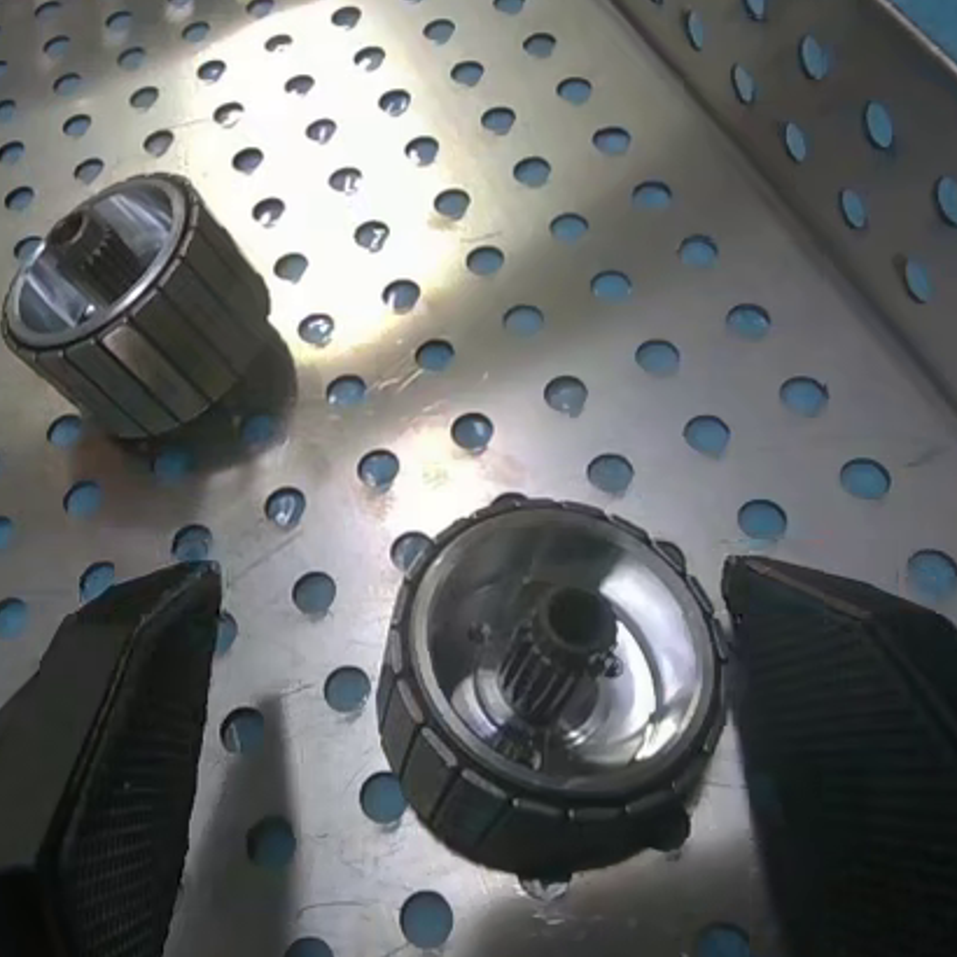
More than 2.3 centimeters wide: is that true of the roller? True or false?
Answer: True
